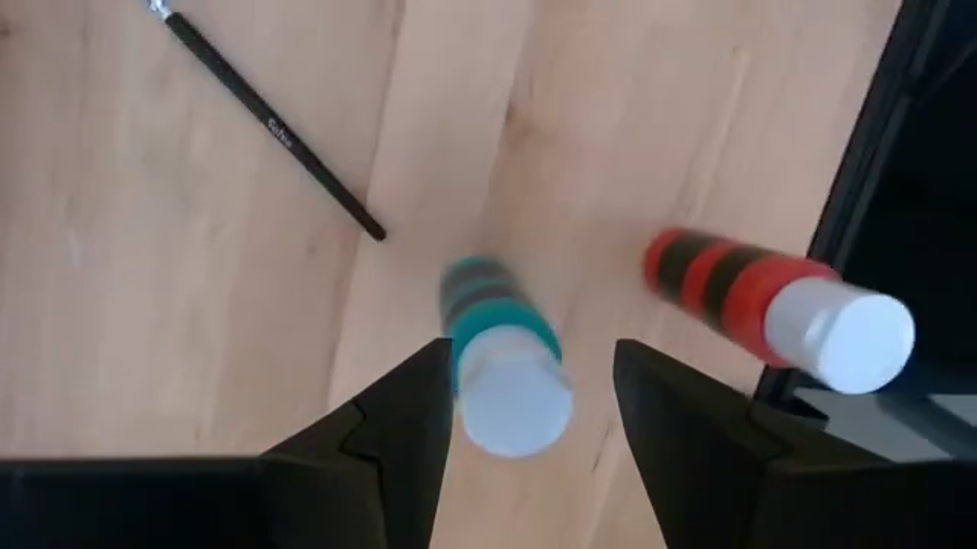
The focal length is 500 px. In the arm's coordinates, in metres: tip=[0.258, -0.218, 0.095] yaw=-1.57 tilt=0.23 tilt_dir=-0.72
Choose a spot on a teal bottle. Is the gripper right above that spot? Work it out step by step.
Teal bottle: pixel (496, 359)
Spot straight below the gripper: (534, 359)
Error right in the picture: about -0.008 m
Error up in the picture: about -0.001 m
Picture right, in the arm's axes = (cos(yaw), sin(yaw)) = (cos(-1.57), sin(-1.57)) = (0.001, -1.000)
Picture up, in the arm's axes = (-sin(yaw), cos(yaw)) = (1.000, 0.001)
Move = error right * picture right + error up * picture up = -0.008 * (0.001, -1.000) + (-0.001) * (1.000, 0.001) = (-0.001, 0.008) m
Goal = tip + move = (0.258, -0.218) + (-0.001, 0.008) = (0.257, -0.210) m
Length of the move = sqrt((-0.001)^2 + 0.008^2) = 0.008 m
Lined up (within 0.02 m)? 0.008 < 0.02, so yes
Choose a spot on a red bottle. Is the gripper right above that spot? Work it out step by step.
Red bottle: pixel (764, 298)
Spot straight below the gripper: (534, 359)
Error right in the picture: about 0.075 m
Error up in the picture: about 0.006 m
Picture right, in the arm's axes = (cos(yaw), sin(yaw)) = (cos(-1.57), sin(-1.57)) = (0.001, -1.000)
Picture up, in the arm's axes = (-sin(yaw), cos(yaw)) = (1.000, 0.001)
Move = error right * picture right + error up * picture up = 0.075 * (0.001, -1.000) + 0.006 * (1.000, 0.001) = (0.006, -0.075) m
Goal = tip + move = (0.258, -0.218) + (0.006, -0.075) = (0.264, -0.293) m
Length of the move = sqrt(0.006^2 + (-0.075)^2) = 0.075 m
Lined up (within 0.02 m)? 0.075 >= 0.02, so no
